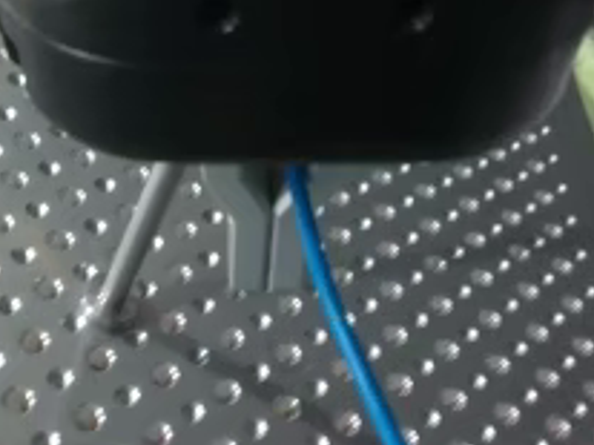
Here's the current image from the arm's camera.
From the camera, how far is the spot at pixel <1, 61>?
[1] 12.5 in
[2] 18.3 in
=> 1
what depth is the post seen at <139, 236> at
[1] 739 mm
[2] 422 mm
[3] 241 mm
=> 3
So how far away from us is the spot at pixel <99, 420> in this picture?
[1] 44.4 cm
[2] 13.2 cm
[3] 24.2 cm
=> 3
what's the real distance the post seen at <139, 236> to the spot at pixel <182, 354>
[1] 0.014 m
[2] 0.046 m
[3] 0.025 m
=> 2
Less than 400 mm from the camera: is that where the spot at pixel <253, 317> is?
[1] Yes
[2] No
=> 1
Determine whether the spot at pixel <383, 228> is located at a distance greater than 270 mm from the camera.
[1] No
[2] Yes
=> 2
